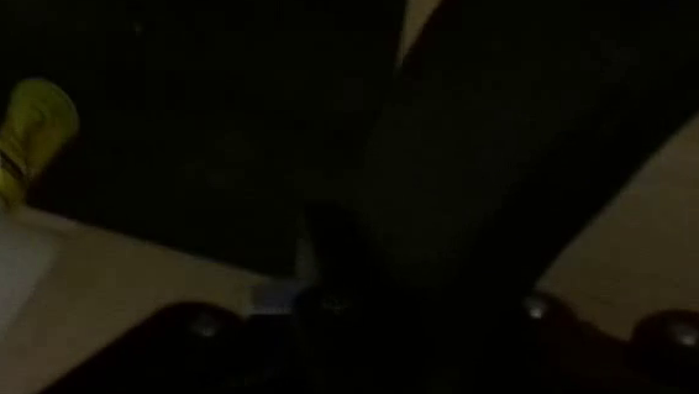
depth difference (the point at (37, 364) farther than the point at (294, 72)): 5 inches
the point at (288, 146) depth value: 28 inches
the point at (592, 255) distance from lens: 28 inches
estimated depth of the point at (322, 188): 29 inches
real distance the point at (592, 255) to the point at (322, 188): 8 inches
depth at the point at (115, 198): 33 inches
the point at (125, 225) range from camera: 34 inches
